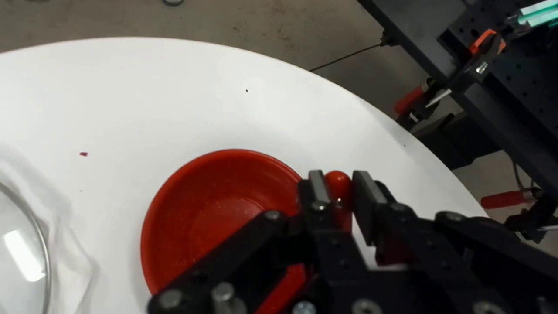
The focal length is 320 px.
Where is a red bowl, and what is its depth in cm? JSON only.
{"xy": [235, 183], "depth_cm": 32.4}
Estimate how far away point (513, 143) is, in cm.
36.0
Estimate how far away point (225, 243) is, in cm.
10.1
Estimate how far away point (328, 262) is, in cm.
9.0
